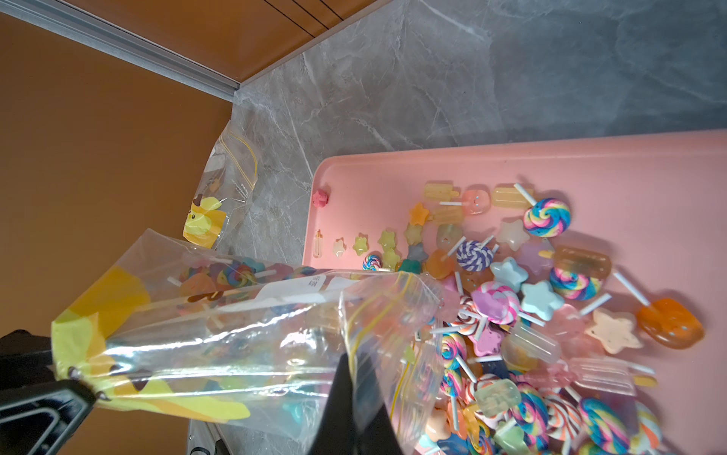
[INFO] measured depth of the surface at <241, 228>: 0.550 m
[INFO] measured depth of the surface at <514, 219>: 0.193 m
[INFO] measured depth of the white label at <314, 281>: 0.127 m
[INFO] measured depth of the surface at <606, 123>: 0.167 m
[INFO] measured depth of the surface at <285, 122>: 0.451 m
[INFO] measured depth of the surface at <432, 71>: 0.258 m
